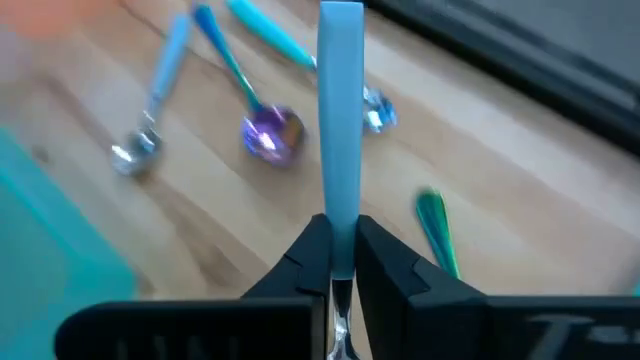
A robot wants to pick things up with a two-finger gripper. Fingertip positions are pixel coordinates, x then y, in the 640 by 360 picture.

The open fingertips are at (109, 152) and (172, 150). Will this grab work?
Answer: Yes

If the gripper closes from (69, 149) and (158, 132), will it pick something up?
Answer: No

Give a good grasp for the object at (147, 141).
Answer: [[113, 150], [167, 157]]

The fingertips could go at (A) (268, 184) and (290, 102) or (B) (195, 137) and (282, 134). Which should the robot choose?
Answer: A

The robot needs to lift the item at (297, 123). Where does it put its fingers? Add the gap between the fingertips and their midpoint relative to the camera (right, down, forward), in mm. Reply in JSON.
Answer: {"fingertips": [[231, 140], [321, 133]], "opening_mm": 65, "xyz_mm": [-30, -30, 235]}

